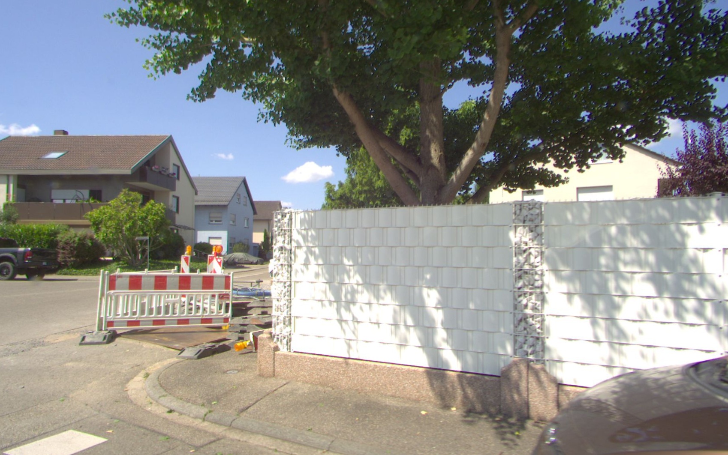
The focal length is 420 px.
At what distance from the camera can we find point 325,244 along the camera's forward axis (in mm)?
4907

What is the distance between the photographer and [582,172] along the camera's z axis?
250 inches

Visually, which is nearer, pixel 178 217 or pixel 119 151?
pixel 119 151

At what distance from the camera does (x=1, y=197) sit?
29716 mm

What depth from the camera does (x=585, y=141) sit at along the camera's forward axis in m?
6.34

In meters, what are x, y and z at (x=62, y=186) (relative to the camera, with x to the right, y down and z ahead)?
(-22.53, -2.95, 30.95)

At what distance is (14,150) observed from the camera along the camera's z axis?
107 feet

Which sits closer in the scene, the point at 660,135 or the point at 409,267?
the point at 409,267

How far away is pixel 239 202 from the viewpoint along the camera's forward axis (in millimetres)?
54056

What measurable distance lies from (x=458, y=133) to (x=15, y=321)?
9.41m

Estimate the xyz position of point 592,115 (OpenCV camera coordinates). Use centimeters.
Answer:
(332, -157, 622)

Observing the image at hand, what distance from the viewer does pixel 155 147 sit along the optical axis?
32926mm

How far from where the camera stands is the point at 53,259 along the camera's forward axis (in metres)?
21.0

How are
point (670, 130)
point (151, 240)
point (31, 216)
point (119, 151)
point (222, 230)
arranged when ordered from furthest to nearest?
point (222, 230), point (119, 151), point (31, 216), point (151, 240), point (670, 130)

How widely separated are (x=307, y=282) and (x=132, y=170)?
96.6 ft

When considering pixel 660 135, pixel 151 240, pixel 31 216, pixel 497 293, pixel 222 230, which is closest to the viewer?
pixel 497 293

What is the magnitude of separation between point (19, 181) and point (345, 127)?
35.5 metres

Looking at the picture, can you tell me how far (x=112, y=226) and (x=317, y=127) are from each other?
23.4 meters

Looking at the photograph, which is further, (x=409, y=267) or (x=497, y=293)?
(x=409, y=267)

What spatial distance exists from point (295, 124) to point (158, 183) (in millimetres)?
31568

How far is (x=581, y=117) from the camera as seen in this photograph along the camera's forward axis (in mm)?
5914

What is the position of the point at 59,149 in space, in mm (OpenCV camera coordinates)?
(-24125, -5960, 32765)

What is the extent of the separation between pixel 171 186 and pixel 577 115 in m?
34.2
